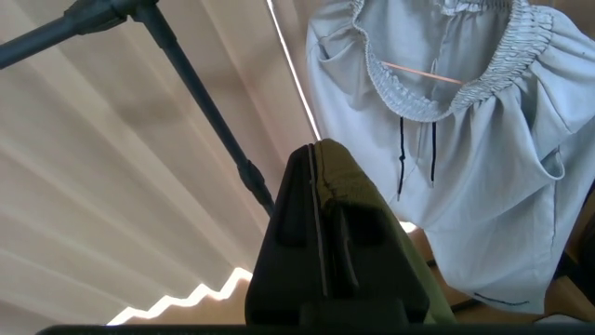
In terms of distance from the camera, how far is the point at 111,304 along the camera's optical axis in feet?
3.67

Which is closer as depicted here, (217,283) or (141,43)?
(141,43)

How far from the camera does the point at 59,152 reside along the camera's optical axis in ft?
2.08

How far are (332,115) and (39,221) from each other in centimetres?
78.0

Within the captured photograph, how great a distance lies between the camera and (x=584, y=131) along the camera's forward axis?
315mm

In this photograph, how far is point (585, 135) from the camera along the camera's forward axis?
31.7 centimetres

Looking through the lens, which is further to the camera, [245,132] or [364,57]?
[245,132]

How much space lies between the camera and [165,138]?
2.151 feet

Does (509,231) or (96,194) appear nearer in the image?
(509,231)

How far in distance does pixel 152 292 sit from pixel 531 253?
1168 mm

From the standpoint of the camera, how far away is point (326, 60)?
51.5 centimetres

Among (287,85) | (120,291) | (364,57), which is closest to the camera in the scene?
(364,57)

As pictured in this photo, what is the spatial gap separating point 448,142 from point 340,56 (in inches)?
8.42

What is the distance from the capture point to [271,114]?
0.69m

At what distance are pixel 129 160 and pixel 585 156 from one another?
0.79 metres

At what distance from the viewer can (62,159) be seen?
0.65m

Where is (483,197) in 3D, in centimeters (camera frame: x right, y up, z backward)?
(28.5, -4.5, -45.2)

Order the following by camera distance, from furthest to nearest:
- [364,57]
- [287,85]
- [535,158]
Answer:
1. [287,85]
2. [364,57]
3. [535,158]

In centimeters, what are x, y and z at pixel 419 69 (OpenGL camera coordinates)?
(18.0, 14.2, -43.3)

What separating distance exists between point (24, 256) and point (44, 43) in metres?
0.81

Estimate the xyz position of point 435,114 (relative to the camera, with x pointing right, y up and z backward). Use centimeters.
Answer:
(18.4, 6.9, -39.3)

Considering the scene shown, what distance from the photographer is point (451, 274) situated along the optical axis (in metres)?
0.67

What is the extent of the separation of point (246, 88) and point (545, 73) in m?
0.49
